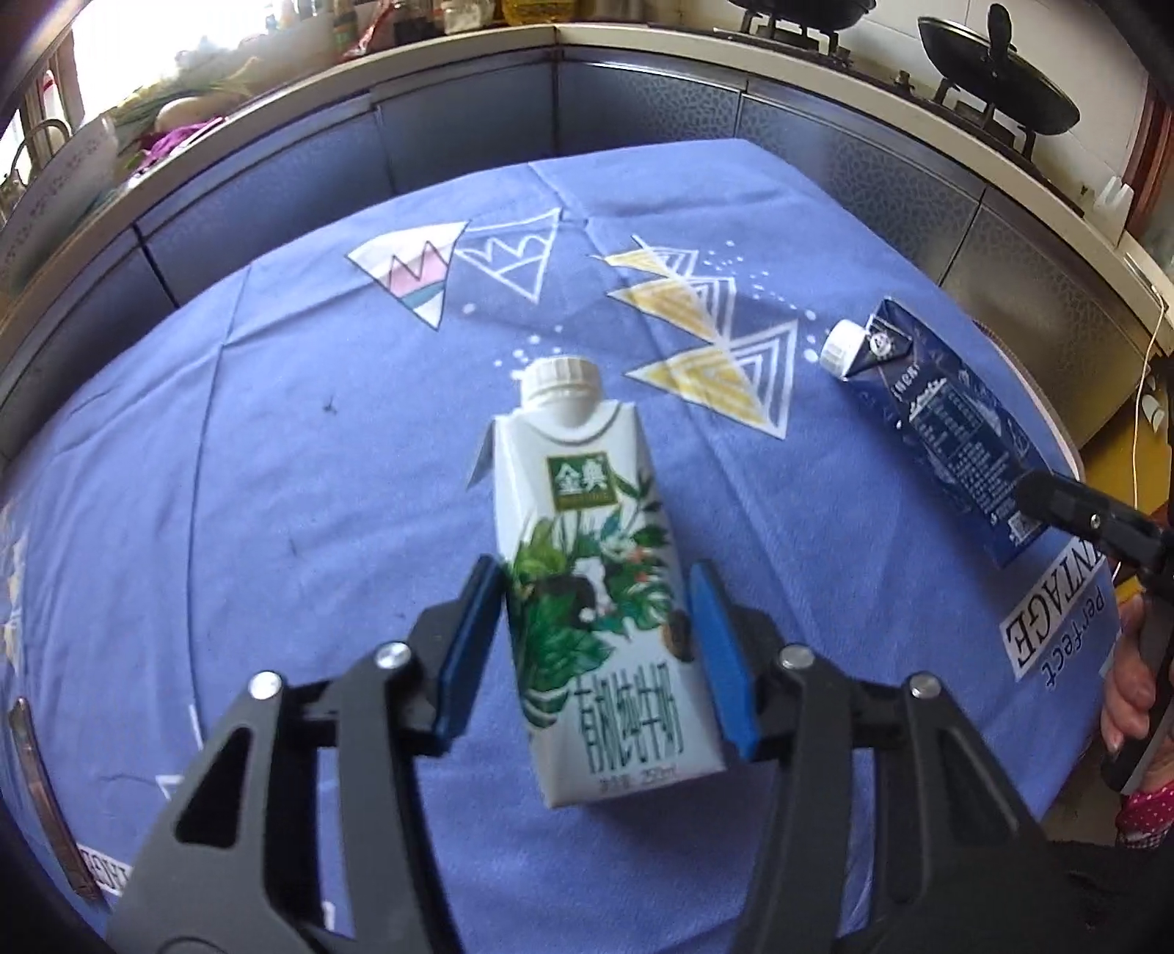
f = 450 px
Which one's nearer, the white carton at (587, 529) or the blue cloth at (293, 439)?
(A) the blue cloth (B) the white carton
(B)
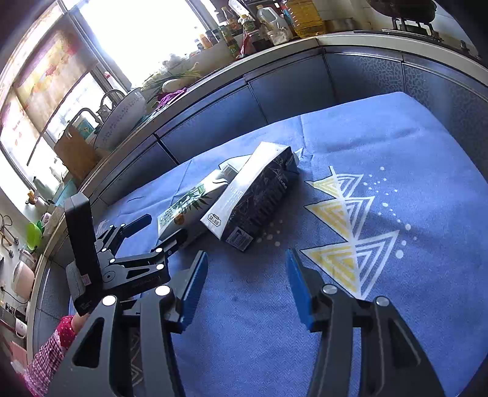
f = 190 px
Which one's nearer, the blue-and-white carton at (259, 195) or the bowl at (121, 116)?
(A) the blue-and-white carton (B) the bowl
(A)
